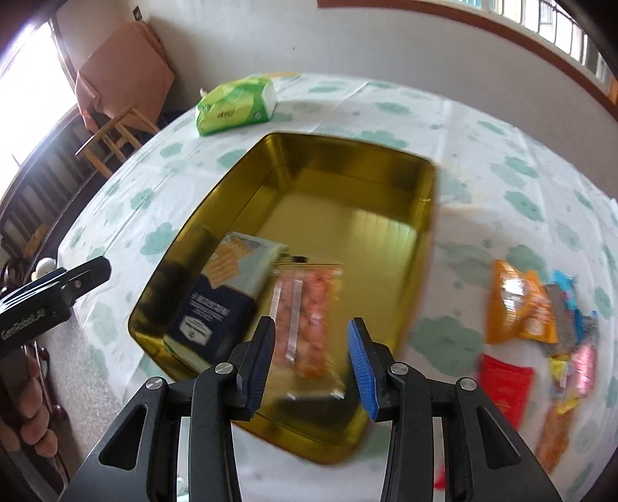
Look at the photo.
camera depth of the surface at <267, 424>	5.3 in
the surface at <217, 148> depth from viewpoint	12.5 in
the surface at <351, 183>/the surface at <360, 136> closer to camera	The surface at <351, 183>
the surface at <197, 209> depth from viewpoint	7.0 in
